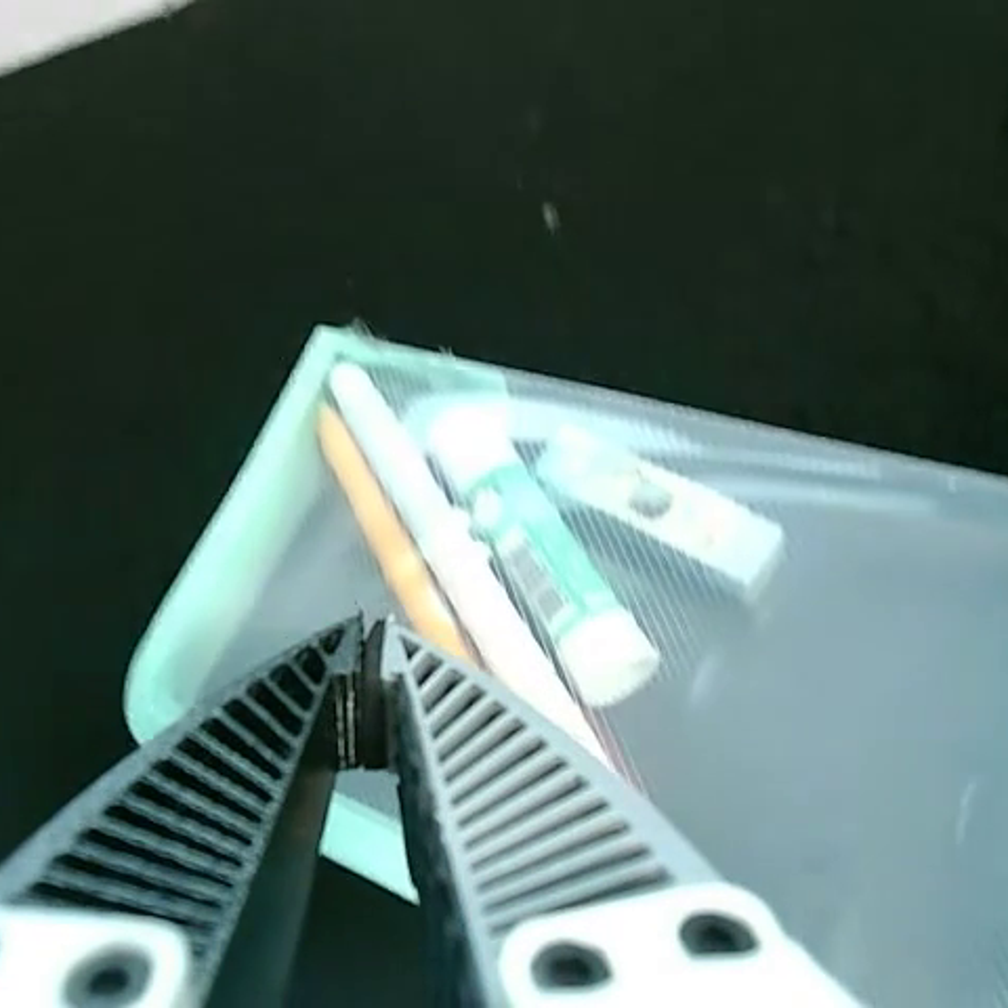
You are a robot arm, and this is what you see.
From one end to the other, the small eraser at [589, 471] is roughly 2.6 in.
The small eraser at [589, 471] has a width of 0.7 in.
